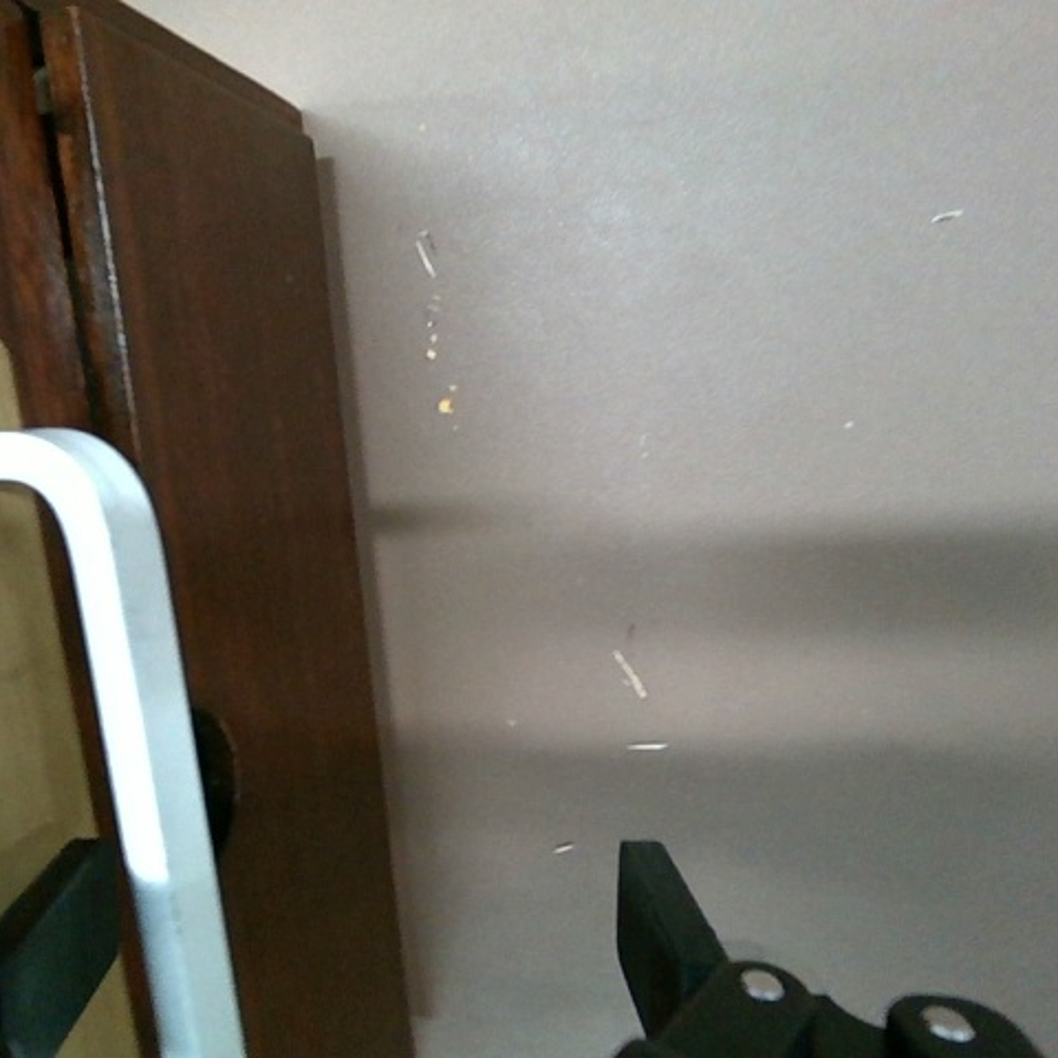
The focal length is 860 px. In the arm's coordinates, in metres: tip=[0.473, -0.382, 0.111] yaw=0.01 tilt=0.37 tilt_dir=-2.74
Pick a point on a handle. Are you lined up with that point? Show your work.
Handle: at (91, 486)
Where the gripper would land: (514, 652)
Error right in the picture ≈ -0.025 m
Error up in the picture ≈ 0.078 m
Picture right, in the arm's axes = (cos(yaw), sin(yaw)) = (cos(0.01), sin(0.01)) = (1.000, 0.010)
Picture up, in the arm's axes = (-sin(yaw), cos(yaw)) = (-0.010, 1.000)
Move = error right × picture right + error up × picture up = -0.025 × (1.000, 0.010) + 0.078 × (-0.010, 1.000) = (-0.026, 0.078) m
New position = tip + move = (0.473, -0.382) + (-0.026, 0.078) = (0.447, -0.304) m
Distance to move = √((-0.026)² + 0.078²) = 0.082 m
Lined up (within 0.02 m)? 0.082 ≥ 0.02, so no
